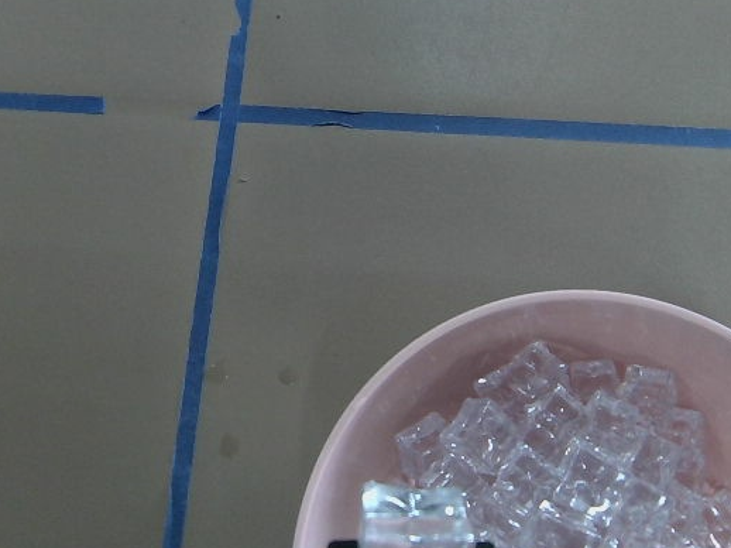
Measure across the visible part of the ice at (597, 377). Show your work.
Actual size ≈ 2.0 cm
Edges: (570, 383), (617, 374)
Apparent size = sqrt((617 - 570)^2 + (383 - 374)^2) = 48 px
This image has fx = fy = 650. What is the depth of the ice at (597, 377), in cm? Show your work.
Depth = focal length * actual size / apparent size = 650 * 2.0 / 48 = 27.1 cm
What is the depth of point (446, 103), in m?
0.35
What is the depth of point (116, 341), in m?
0.34
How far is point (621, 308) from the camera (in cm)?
23.5
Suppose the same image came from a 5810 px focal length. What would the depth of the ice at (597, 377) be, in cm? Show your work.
Depth = focal length * actual size / apparent size = 5810 * 2.0 / 48 = 242.1 cm
